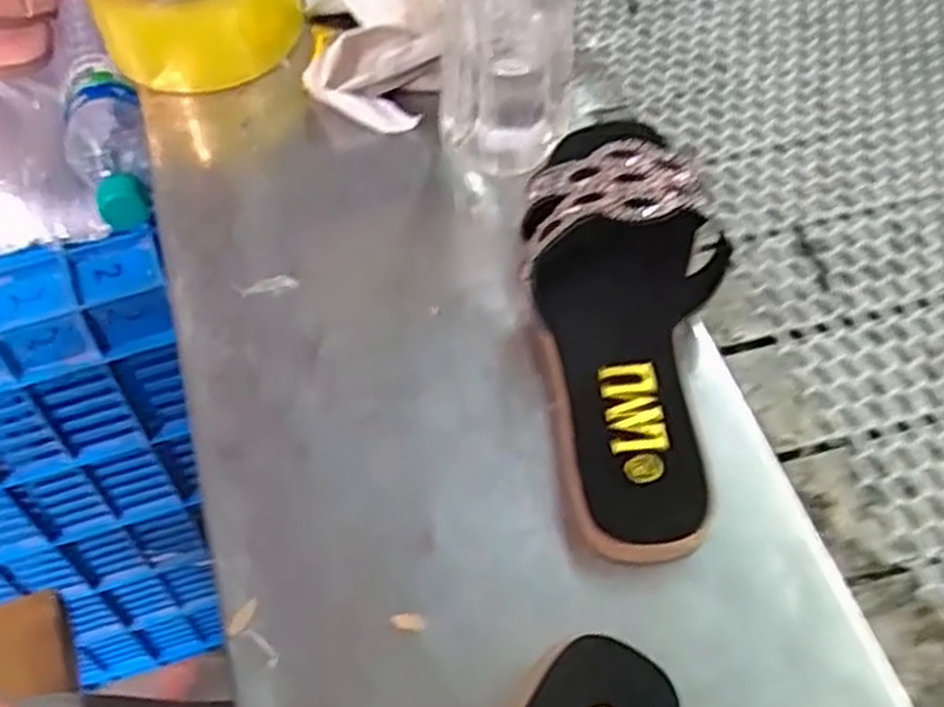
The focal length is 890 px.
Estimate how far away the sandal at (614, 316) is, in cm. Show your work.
Endpoints: (626, 121), (626, 564)
Actual size ≈ 19.4 cm
Size in the image = 564 - 121 = 443 px
Depth = focal length · actual size / size in the image = 890 · 19.4 / 443 = 39.0 cm
